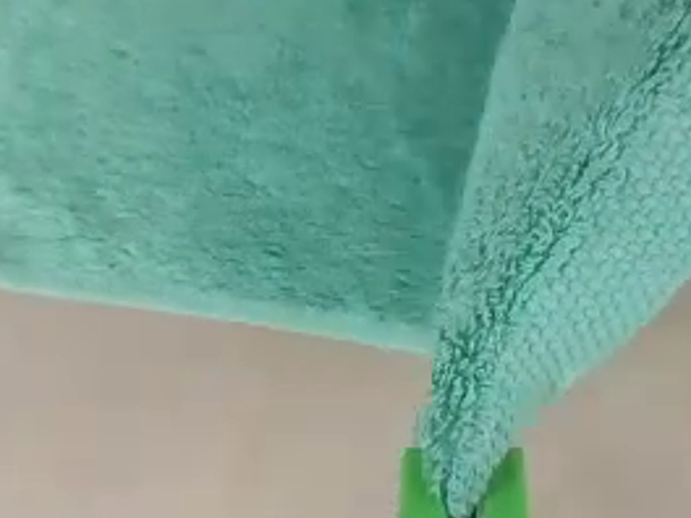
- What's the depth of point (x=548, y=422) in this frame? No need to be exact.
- 284 millimetres
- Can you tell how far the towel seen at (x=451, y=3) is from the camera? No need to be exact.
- 245 millimetres
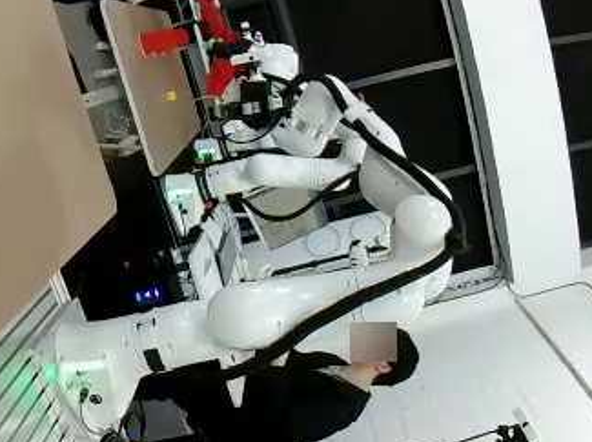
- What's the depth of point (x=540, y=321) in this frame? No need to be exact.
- 4147 millimetres
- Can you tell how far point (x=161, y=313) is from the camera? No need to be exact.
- 1104 millimetres
